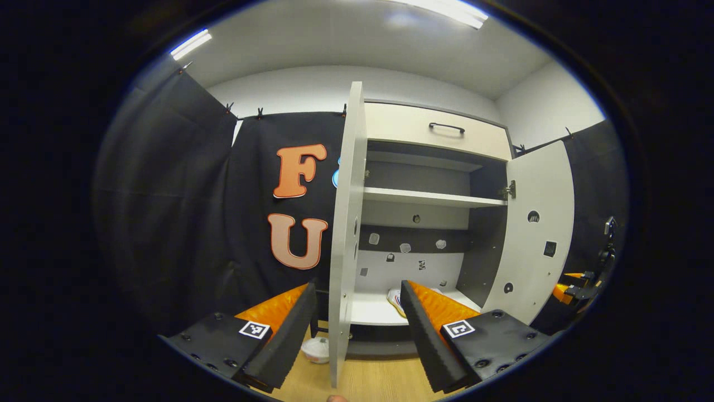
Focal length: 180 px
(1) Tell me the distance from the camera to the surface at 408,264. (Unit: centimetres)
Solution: 73.4
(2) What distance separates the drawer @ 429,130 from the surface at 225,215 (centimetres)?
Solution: 104.9
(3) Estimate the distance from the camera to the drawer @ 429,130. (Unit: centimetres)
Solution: 46.8
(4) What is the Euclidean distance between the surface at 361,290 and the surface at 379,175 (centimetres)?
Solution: 59.8
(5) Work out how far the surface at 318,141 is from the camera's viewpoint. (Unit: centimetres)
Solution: 95.0
